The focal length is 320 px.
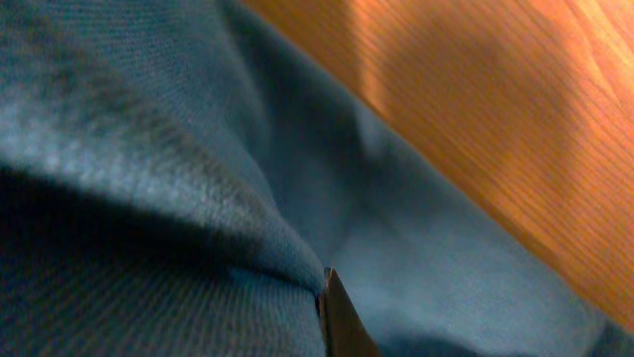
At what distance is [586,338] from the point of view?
0.584 ft

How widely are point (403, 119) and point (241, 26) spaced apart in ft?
0.270

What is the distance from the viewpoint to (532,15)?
0.515 ft

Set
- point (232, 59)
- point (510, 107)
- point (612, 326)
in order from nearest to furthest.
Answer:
1. point (232, 59)
2. point (510, 107)
3. point (612, 326)

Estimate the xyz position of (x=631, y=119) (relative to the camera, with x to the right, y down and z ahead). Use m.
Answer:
(0.171, -0.031, 0.172)

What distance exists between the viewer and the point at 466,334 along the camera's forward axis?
6.59 inches

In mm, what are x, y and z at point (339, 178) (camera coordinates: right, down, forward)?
(12, 1, 154)

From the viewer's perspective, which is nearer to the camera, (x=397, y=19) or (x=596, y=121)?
(x=397, y=19)

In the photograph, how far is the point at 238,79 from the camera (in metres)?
0.135

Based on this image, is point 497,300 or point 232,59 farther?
point 497,300

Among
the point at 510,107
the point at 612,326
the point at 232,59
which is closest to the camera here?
the point at 232,59

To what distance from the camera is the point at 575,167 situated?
0.168 m

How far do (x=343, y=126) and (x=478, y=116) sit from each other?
68 millimetres

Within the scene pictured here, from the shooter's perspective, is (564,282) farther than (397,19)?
Yes

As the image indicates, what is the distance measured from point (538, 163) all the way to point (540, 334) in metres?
0.095

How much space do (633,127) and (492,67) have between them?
0.091 metres

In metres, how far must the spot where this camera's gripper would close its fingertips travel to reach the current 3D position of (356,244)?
0.070

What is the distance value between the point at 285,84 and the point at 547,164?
0.140 meters

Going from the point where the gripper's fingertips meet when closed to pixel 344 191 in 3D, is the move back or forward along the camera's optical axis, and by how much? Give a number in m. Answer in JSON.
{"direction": "forward", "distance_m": 0.061}

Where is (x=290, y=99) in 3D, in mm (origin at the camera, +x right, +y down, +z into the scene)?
(-10, -34, 143)

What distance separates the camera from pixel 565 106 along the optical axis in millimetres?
164

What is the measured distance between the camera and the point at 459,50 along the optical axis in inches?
5.98

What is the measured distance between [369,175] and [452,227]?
52 millimetres

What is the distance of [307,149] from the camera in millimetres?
150

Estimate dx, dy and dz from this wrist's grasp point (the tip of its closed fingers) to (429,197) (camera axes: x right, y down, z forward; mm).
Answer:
(57, -25, 64)

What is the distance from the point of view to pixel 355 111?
14.6 cm

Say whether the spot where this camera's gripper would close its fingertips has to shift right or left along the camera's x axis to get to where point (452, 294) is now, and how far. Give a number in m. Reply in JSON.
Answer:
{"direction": "right", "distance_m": 0.072}
